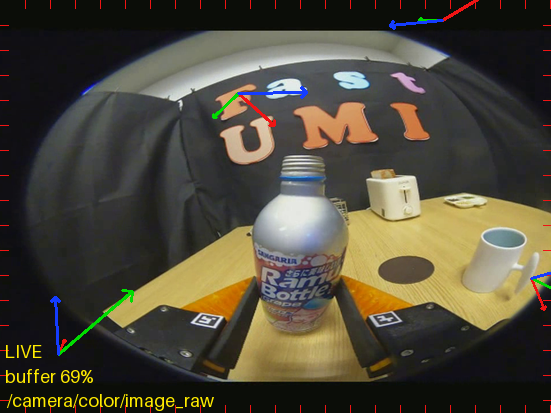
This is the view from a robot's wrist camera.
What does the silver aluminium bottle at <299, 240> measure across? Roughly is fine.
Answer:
Around 2 inches
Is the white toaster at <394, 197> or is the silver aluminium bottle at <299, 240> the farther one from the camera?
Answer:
The white toaster
